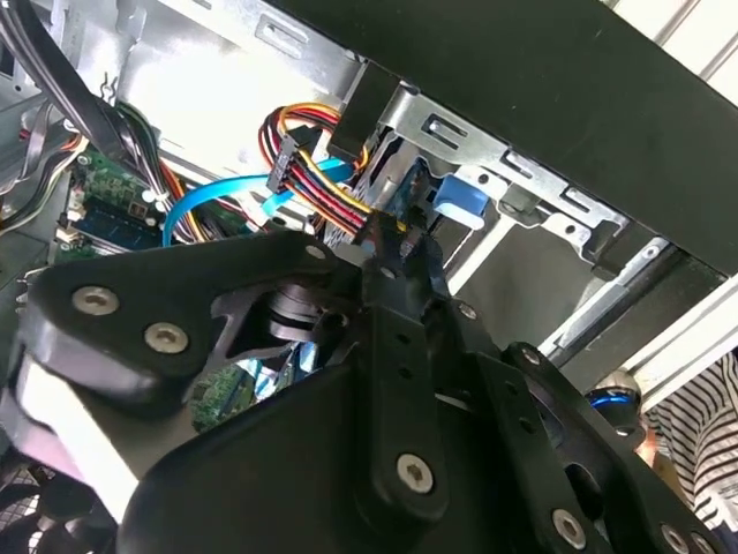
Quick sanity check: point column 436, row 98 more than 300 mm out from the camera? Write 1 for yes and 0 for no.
0

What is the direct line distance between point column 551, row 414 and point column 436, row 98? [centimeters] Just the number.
8.0

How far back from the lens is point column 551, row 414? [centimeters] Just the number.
10.5

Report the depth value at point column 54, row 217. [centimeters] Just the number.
31.6

